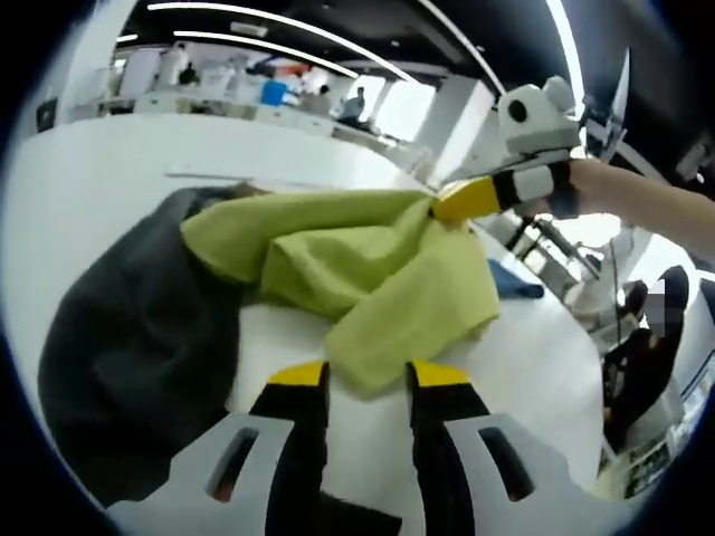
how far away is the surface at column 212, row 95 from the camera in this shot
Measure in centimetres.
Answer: Approximately 128.2 centimetres
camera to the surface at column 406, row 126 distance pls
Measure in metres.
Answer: Approximately 4.419 metres
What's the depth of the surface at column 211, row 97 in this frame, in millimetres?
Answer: Approximately 1288 millimetres
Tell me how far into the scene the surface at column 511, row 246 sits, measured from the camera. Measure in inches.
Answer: Approximately 31.5 inches
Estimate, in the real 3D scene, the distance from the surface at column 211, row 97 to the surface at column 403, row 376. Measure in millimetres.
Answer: Approximately 2270 millimetres
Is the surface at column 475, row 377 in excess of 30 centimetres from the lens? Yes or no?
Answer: No
